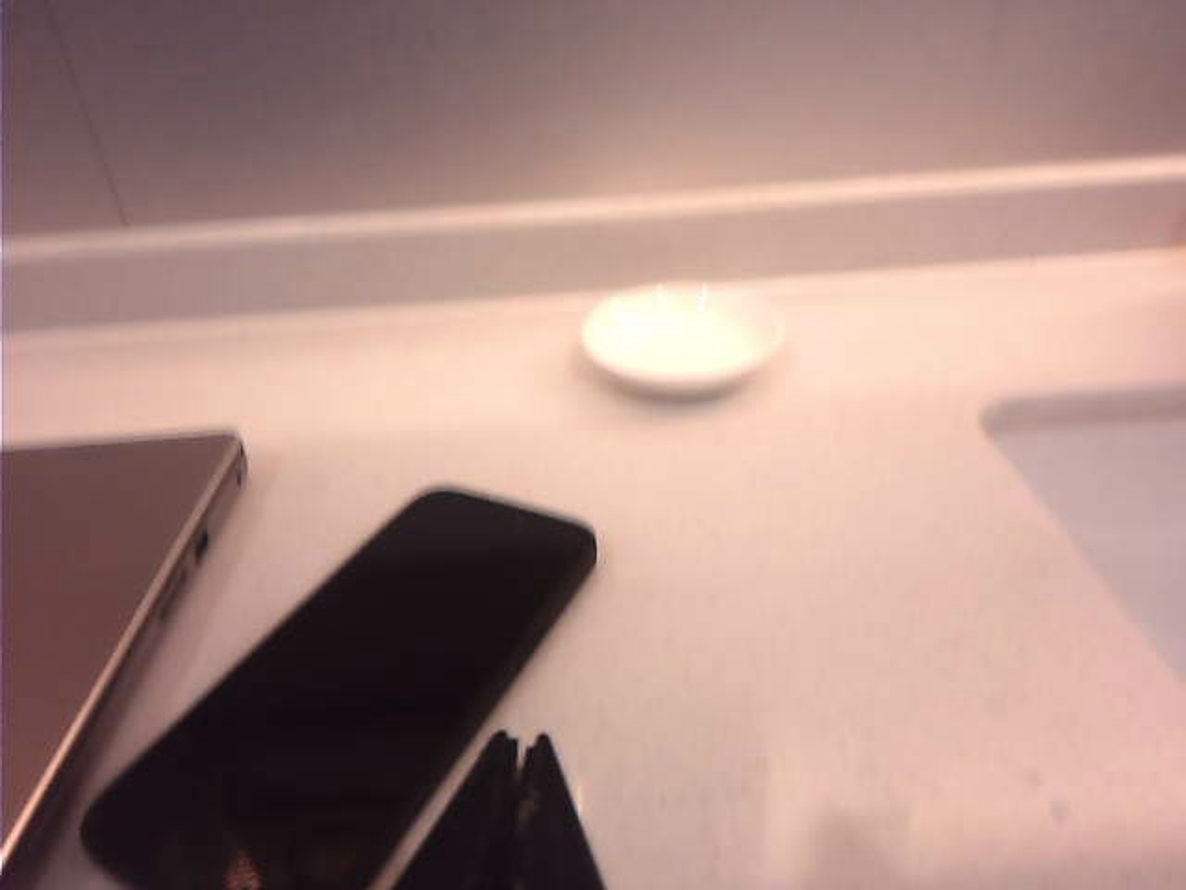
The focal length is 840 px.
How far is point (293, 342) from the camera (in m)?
0.486
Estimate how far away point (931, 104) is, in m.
0.487
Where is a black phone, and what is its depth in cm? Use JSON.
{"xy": [290, 783], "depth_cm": 22.9}
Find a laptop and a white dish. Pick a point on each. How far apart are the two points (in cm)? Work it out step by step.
Laptop: pixel (108, 523), depth ≈ 31.3 cm
White dish: pixel (664, 338), depth ≈ 45.7 cm
Offset across the image ≈ 23.3 cm
Depth offset = 45.7 − 31.3 = 14.4 cm
Straight-line distance = √(offset across the image² + depth offset²) = √(23.3² + 14.4²) = 27.4 cm
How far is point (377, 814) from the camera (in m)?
0.220
